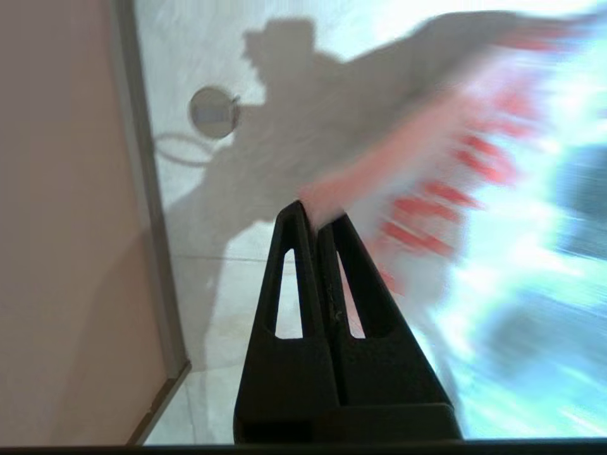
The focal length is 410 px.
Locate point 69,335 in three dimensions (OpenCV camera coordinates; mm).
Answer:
(-225, 103, 380)

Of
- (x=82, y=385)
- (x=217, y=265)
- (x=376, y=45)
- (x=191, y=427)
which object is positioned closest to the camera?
(x=82, y=385)

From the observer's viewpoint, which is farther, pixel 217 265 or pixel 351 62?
pixel 217 265

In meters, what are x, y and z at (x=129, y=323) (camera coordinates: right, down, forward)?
(-0.208, 0.113, 0.476)

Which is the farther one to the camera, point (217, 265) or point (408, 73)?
point (217, 265)

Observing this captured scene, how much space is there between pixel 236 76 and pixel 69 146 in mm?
215

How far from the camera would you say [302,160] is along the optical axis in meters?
0.521

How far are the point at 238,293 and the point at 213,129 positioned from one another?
0.744ft

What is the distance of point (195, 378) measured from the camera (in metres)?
0.634

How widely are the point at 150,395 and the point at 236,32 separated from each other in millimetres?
466

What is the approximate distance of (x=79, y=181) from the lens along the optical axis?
401 millimetres

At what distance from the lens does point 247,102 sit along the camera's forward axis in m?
0.511

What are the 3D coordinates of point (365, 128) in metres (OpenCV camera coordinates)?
(0.071, -0.118, 0.504)

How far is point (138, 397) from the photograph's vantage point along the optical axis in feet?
1.611

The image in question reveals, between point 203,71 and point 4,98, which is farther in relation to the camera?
point 203,71

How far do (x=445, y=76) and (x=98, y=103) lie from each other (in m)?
0.383

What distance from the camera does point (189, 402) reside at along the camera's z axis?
25.95 inches

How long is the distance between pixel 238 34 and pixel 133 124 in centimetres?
16.7

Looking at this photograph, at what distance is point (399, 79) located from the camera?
0.486 meters

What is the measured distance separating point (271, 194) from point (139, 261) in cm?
18.5

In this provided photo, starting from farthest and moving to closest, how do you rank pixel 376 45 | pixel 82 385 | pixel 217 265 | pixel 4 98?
pixel 217 265 > pixel 376 45 > pixel 82 385 > pixel 4 98

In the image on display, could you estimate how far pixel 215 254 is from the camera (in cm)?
56.7

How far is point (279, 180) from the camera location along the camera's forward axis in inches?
20.75
